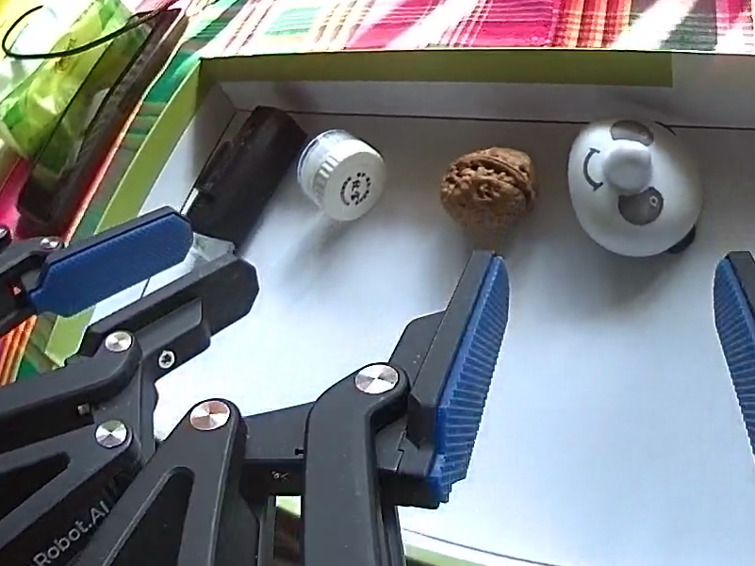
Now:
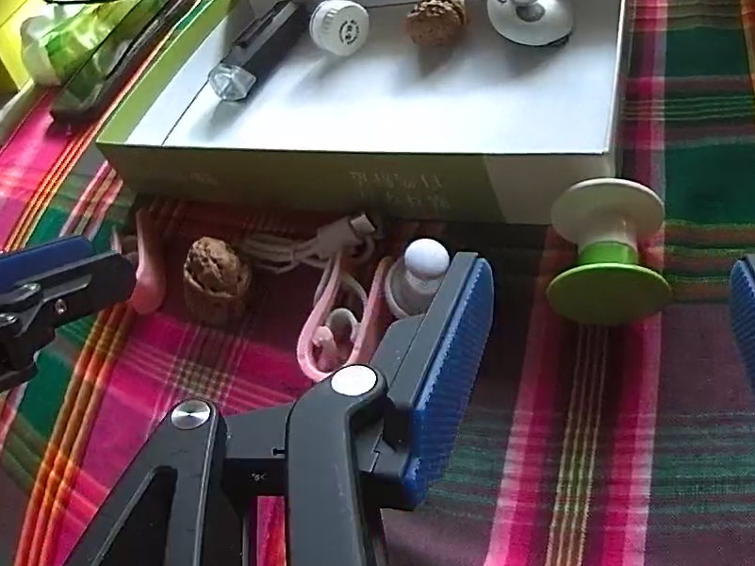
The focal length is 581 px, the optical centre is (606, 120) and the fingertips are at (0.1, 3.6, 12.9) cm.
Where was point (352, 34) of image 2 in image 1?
[361, 191]
